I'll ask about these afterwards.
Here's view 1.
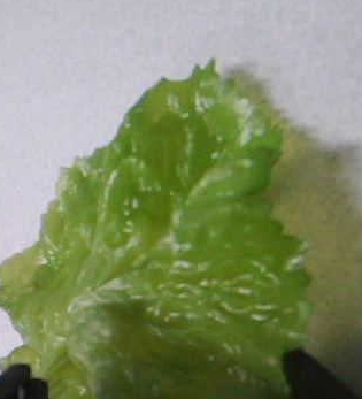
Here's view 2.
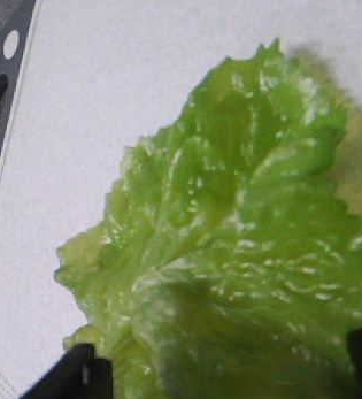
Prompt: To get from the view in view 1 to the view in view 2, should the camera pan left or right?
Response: left

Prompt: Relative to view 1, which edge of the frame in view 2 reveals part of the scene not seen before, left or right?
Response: left

